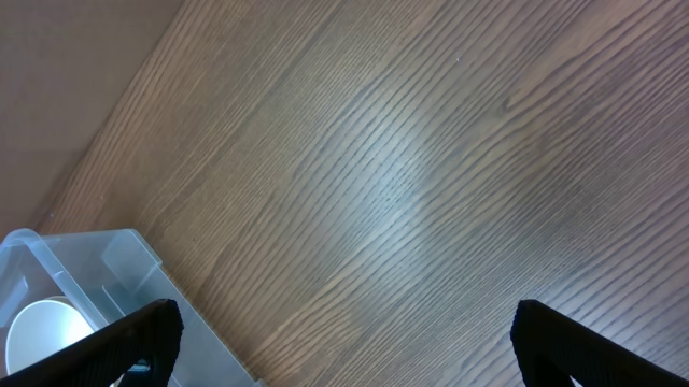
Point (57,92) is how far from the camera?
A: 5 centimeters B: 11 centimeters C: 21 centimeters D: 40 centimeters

D: 40 centimeters

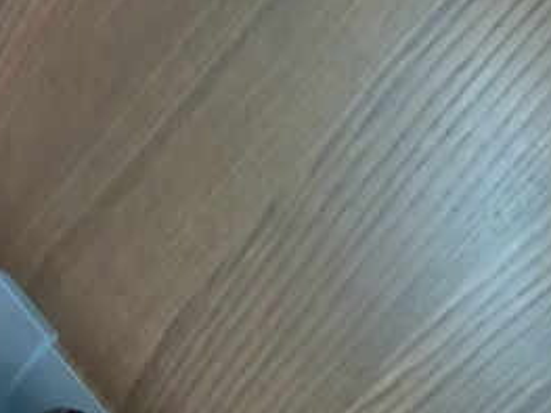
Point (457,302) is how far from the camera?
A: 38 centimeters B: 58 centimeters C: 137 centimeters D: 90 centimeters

A: 38 centimeters

